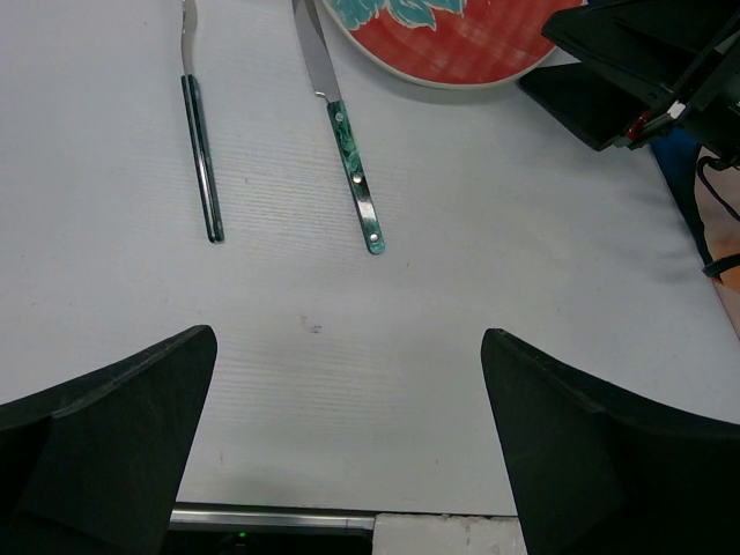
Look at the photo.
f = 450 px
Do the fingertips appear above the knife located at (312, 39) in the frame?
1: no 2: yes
1

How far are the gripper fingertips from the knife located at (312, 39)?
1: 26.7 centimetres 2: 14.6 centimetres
1

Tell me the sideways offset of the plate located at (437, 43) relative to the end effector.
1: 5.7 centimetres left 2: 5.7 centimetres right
2

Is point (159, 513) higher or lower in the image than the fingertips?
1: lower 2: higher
1

